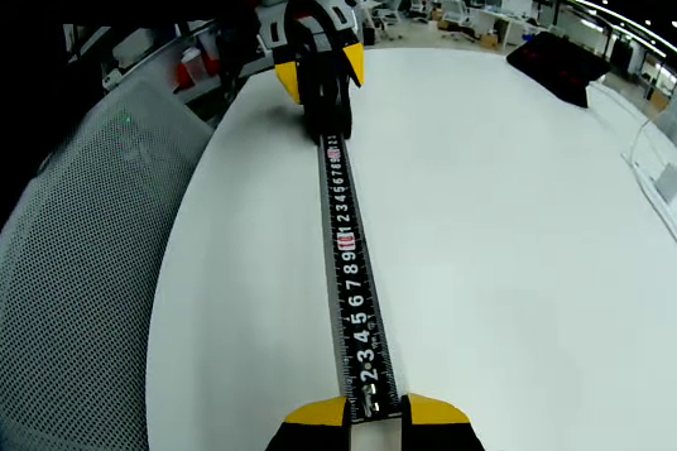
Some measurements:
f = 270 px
Query: Would the black tape measure go between two walls 0.5 inches apart?
[A] No [B] Yes
Result: [A] No
